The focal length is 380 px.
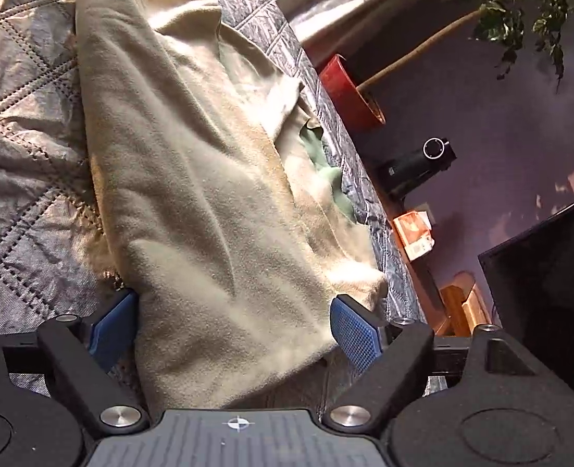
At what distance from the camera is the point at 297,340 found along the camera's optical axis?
0.690 feet

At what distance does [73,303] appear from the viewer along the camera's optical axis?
0.429ft

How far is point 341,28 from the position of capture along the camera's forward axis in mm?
1081

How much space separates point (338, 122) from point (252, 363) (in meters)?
0.443

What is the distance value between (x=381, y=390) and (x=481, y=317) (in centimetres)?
101.3

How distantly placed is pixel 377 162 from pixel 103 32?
1.102 m

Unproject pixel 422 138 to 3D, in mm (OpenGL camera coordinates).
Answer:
(481, 322, -1278)

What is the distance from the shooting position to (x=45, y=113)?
0.147 m

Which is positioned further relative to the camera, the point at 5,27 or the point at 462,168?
the point at 462,168

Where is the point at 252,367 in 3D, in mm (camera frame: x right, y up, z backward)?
(-15, -63, -175)

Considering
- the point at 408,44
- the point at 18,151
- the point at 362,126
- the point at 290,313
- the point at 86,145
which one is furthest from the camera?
the point at 408,44

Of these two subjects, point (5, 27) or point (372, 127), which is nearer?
point (5, 27)

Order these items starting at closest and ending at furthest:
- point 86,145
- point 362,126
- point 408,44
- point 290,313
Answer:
point 86,145 → point 290,313 → point 362,126 → point 408,44

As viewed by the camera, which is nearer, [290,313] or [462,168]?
[290,313]

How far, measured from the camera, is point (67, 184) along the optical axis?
0.148m

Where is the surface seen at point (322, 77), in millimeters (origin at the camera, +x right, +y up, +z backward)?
(108, 434, -1032)

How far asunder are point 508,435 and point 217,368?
13.1cm

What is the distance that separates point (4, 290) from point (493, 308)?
51.00 inches

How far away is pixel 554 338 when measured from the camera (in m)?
0.833

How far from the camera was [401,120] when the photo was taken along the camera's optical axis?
4.297 ft

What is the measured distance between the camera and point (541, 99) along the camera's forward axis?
1.063 metres

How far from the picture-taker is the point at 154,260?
15.3cm

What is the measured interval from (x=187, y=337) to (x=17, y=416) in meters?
0.107
